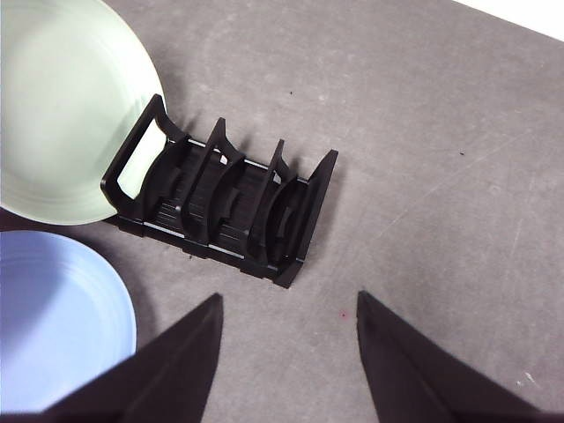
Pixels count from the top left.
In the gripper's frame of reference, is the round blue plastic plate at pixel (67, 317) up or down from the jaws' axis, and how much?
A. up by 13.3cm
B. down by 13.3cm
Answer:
B
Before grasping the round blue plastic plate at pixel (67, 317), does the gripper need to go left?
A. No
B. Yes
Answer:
B
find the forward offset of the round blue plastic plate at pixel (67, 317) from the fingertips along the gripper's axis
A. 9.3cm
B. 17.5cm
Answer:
B
